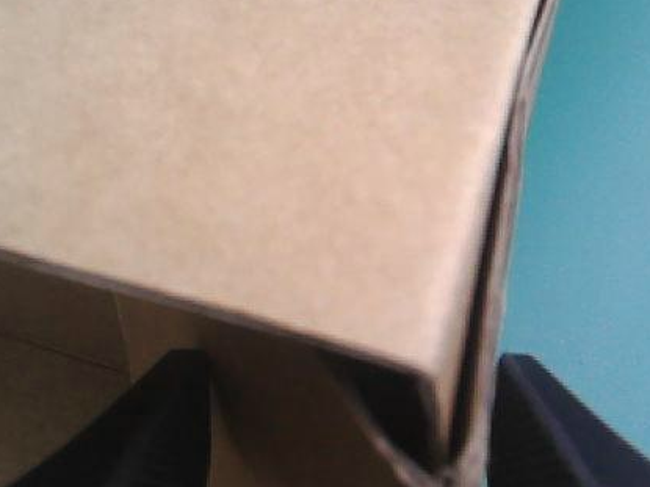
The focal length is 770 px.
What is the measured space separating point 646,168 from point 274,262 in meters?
0.273

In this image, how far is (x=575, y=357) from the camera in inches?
10.80

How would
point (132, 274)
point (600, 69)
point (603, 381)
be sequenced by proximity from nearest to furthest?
point (132, 274), point (603, 381), point (600, 69)

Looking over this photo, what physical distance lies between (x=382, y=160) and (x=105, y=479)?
0.047 metres

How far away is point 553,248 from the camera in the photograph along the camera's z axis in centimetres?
29.8

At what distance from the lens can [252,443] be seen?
0.419 feet

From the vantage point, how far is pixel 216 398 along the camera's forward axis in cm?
12.8

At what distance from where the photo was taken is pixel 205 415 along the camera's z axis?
11.7 cm

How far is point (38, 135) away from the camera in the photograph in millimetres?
94

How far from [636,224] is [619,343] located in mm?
53

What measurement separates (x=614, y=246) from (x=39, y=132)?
9.86 inches

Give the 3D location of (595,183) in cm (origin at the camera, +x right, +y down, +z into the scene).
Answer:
(11.0, -2.4, 31.3)

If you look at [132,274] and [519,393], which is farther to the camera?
[519,393]

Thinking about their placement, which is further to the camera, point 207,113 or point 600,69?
point 600,69

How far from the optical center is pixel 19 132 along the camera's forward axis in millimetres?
94

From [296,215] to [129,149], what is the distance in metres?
0.023

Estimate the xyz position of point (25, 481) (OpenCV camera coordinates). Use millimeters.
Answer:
(-31, 25, 83)

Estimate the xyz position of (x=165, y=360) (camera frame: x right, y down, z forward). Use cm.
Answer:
(-2.3, 1.7, 11.3)

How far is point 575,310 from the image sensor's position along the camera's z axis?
11.18 inches

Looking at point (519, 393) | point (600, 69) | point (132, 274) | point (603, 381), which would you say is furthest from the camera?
point (600, 69)

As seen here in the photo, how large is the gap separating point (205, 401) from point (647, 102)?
0.283 meters

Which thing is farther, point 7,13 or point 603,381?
point 603,381

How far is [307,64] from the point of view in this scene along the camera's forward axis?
10.5 cm
